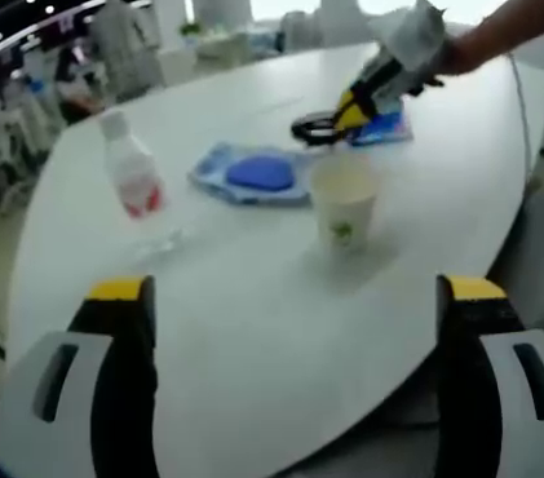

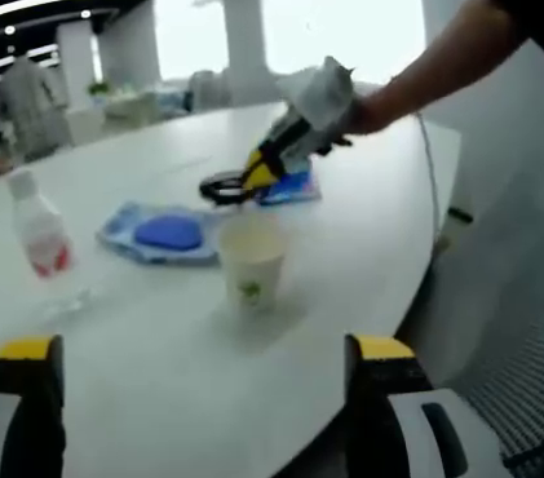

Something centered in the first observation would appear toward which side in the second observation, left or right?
left
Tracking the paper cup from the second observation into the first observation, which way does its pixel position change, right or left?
right
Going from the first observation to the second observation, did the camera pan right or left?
right
